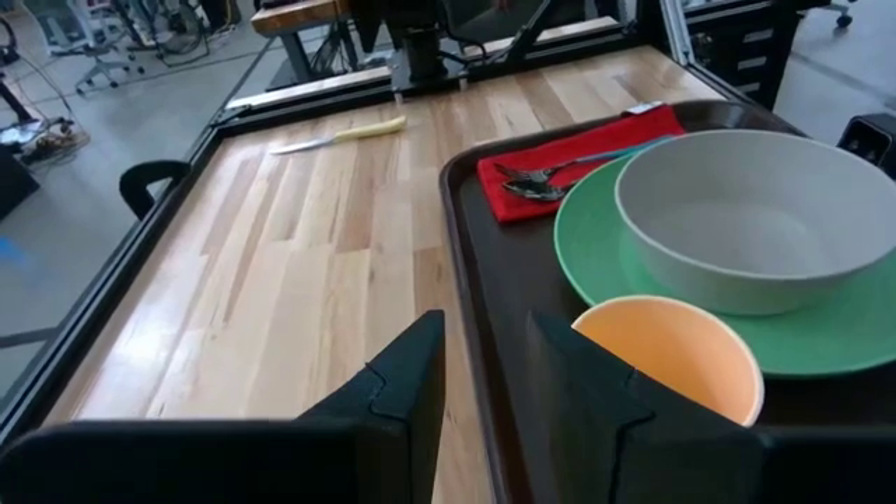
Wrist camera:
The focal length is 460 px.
the fork seen at 527,175 left-right relation to gripper ... right
hand lateral shift for the pale grey bowl seen at 758,210 (cm; positive means left) ... -24.4
